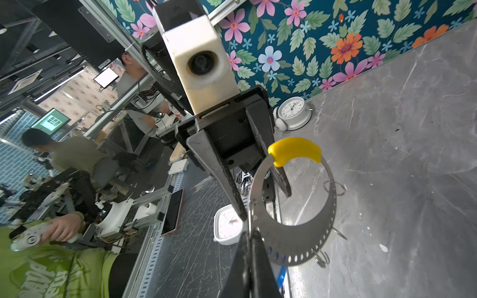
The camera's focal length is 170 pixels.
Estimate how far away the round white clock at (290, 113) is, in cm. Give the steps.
Actual size ≈ 11.4 cm
Edge pixels: (283, 102), (301, 127)
Apparent size = √((301 − 283)² + (127 − 102)²) = 31 px
Depth = focal length × actual size / apparent size = 170 × 11.4 / 31 = 62.5 cm
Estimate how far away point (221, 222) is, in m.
0.476
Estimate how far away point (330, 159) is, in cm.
46.2
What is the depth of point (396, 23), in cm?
55.1
